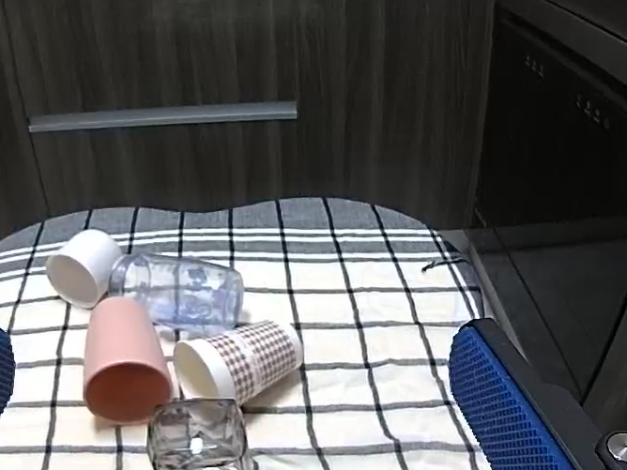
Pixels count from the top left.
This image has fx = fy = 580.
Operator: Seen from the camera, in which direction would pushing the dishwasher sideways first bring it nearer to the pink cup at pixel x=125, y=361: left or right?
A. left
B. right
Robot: A.
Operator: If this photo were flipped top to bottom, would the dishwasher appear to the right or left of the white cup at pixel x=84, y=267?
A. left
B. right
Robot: B.
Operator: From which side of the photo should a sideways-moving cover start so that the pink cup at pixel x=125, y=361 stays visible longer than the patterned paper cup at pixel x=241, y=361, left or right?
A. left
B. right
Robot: B.
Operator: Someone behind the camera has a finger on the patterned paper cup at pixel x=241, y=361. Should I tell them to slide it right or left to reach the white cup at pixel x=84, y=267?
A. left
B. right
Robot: A.
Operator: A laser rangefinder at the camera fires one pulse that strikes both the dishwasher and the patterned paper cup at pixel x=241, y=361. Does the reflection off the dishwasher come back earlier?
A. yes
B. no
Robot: B.
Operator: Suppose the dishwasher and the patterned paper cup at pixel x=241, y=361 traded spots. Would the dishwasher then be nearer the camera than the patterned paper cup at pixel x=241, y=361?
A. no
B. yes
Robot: B.
